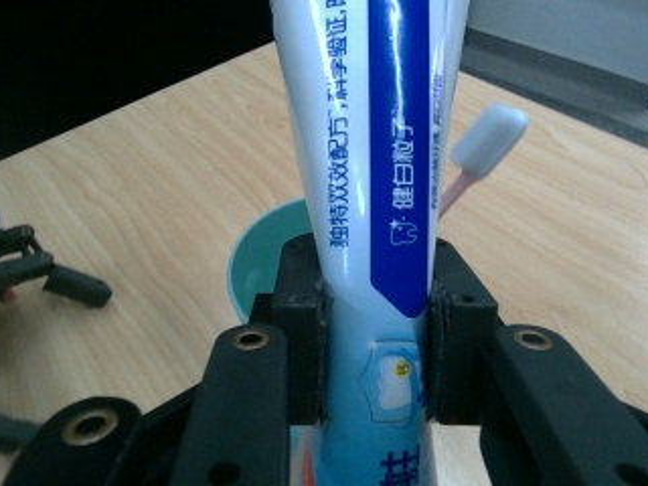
1. How much larger is the depth of the spot at (592, 25) than that of the tube seen at (373, 152)? Use a full sentence.
Subtracting the depth of the tube seen at (373, 152) from that of the spot at (592, 25) gives 127.1 cm.
2. Depth estimate for the mug seen at (258, 264), please. Use a full sentence.
From the look of it, the mug seen at (258, 264) is 22.1 cm from the camera.
3. Range to the spot at (146, 310)? Tell me briefly.
The depth at the spot at (146, 310) is 30.8 cm.
4. Could you estimate how far the spot at (156, 442) is from the camera? Use a full sentence.
The estimated depth of the spot at (156, 442) from the camera is 6.3 cm.
5. Can you tell me whether the spot at (582, 272) or the spot at (132, 65) is closer to the camera? Use a full sentence.
Out of the spot at (582, 272) and the spot at (132, 65), closest to the camera is the spot at (582, 272).
